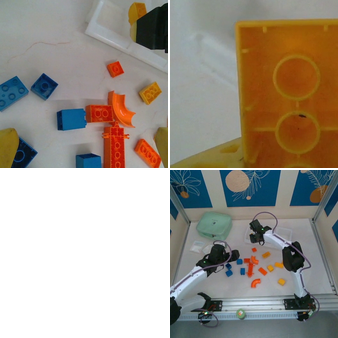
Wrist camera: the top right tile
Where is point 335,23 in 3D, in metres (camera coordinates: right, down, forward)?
(0.021, -0.016, 0.062)

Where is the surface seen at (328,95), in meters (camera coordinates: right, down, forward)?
(0.021, 0.003, 0.067)

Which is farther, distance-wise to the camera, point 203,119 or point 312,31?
point 203,119

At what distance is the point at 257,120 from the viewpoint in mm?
72

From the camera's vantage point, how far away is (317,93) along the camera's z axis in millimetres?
68

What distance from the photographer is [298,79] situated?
67 millimetres

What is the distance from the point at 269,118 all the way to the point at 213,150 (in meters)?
0.02

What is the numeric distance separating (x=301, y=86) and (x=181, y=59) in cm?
14.1

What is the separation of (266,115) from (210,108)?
0.12 m

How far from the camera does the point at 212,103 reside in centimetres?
18.7

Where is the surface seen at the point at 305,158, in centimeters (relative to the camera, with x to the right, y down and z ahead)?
(1.5, 2.1, 7.1)

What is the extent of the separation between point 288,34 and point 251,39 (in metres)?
0.01

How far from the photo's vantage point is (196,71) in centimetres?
18.9

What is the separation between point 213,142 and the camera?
0.19 m

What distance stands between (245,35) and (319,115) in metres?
0.03

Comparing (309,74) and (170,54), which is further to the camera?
(170,54)

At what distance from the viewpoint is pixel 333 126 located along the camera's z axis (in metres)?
0.07

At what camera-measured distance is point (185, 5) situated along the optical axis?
18.9 centimetres

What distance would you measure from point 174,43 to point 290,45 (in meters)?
0.14

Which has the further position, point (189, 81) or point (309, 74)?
point (189, 81)

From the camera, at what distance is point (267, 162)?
77 mm
